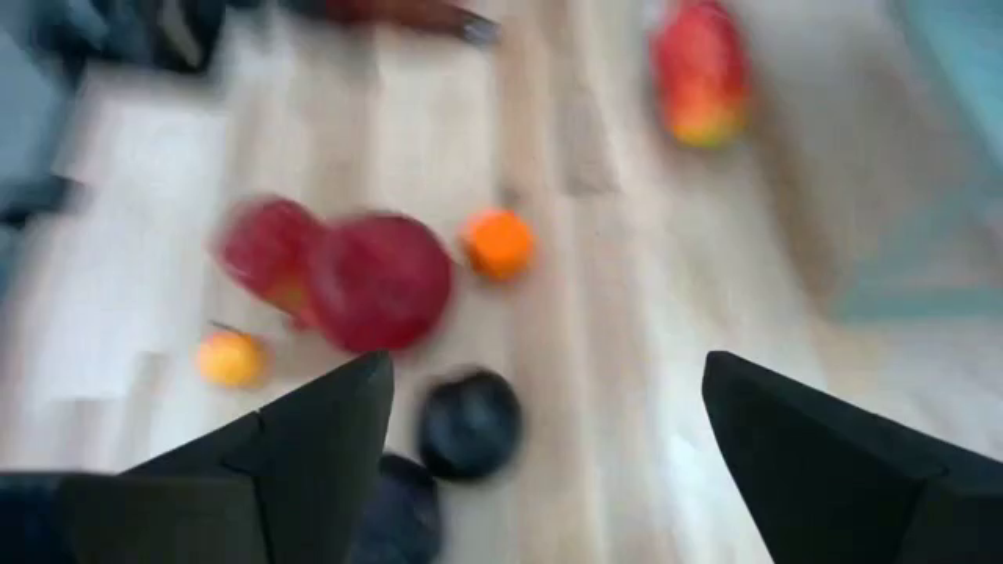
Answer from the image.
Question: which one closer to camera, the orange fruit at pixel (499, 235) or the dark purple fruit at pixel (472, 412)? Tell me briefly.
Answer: It looks like the dark purple fruit is nearer.

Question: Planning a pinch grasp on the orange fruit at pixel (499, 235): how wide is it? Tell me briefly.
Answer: roughly 0.040 metres

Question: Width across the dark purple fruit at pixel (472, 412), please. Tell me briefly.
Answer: About 0.051 metres across.

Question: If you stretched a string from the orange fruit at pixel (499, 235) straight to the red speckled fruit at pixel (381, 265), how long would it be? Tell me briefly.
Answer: Around 0.079 metres.

